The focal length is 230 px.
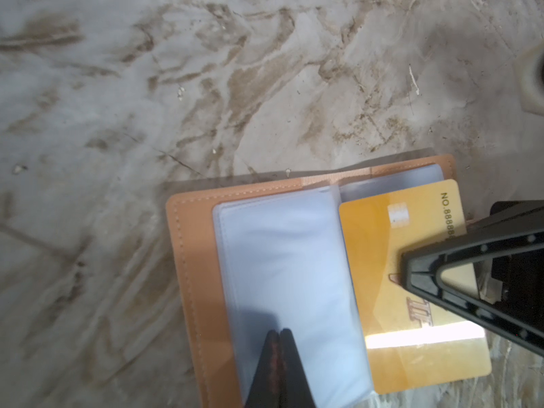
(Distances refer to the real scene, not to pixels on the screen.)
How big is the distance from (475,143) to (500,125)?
35 millimetres

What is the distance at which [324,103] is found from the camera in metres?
0.129

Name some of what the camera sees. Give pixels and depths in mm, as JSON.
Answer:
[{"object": "loose card", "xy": [373, 254], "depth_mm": 106}, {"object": "card holder", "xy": [190, 283], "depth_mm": 88}, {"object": "sleeve", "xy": [282, 254], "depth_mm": 97}]

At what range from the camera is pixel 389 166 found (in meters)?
0.128

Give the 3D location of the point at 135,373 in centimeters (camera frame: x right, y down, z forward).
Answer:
(-5.2, 6.1, 8.7)

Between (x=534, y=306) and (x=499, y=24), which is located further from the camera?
(x=499, y=24)

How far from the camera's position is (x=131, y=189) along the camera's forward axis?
95 millimetres

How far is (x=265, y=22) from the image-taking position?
0.125m

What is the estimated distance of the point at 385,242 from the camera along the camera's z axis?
10.5 cm

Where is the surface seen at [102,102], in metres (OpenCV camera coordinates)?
(-0.068, -0.038, 0.097)

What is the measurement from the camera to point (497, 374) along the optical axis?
142 millimetres

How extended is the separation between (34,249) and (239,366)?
85 mm

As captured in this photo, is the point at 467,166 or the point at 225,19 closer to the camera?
the point at 225,19

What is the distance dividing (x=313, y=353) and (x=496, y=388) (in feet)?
0.478

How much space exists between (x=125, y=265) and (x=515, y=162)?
10.50 inches

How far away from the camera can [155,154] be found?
0.328ft

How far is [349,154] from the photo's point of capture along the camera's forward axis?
5.09 inches

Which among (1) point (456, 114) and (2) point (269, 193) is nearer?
(2) point (269, 193)
